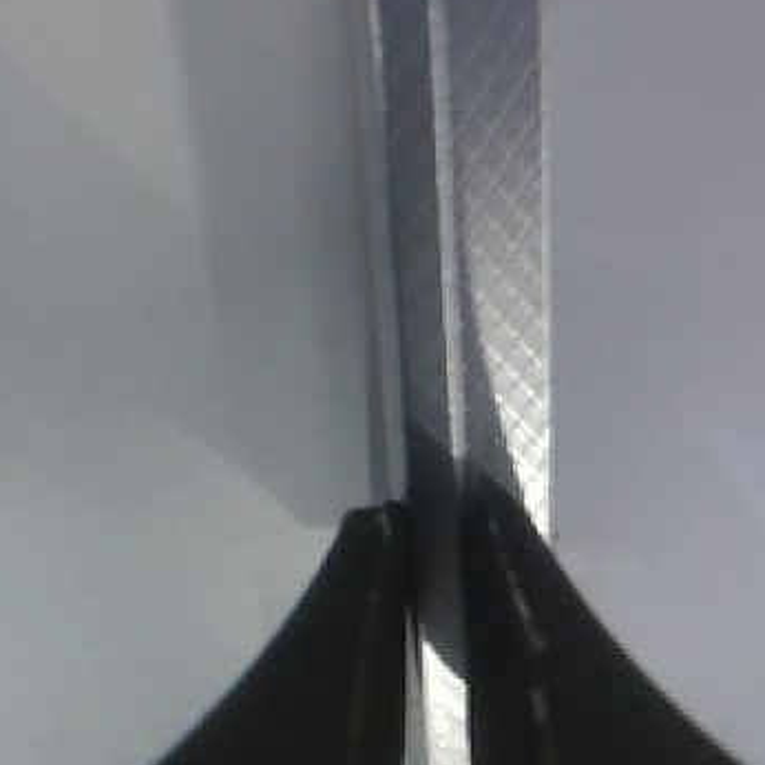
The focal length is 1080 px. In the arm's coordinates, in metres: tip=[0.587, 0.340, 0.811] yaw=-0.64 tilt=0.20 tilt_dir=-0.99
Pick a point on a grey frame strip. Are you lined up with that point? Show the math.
Grey frame strip: pixel (476, 140)
Spot straight below the gripper: (425, 547)
Error right in the image ≈ 0.005 m
Error up in the image ≈ 0.049 m
Image right, in the arm's axes = (cos(yaw), sin(yaw)) = (cos(-0.64), sin(-0.64)) = (0.802, -0.597)
Image up, in the arm's axes = (-sin(yaw), cos(yaw)) = (0.597, 0.802)
Move = error right × image right + error up × image up = 0.005 × (0.802, -0.597) + 0.049 × (0.597, 0.802) = (0.033, 0.036) m
New position = tip + move = (0.587, 0.340) + (0.033, 0.036) = (0.620, 0.376) m
Distance to move = √(0.033² + 0.036²) = 0.049 m
Lined up (within 0.02 m)? 0.049 ≥ 0.02, so no
